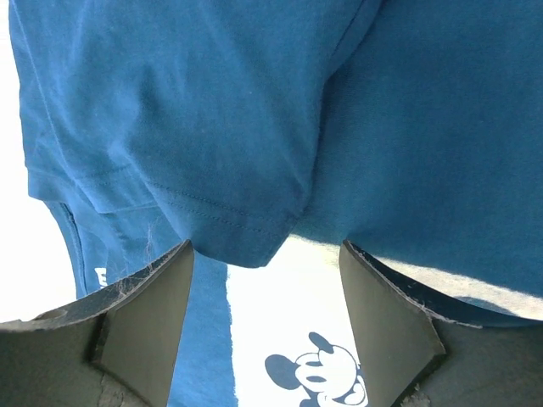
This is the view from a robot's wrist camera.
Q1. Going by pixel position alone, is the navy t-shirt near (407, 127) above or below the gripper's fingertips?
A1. Above.

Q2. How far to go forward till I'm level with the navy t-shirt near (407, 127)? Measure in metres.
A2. Around 0.016 m.

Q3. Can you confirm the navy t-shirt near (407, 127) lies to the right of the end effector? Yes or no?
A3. Yes.

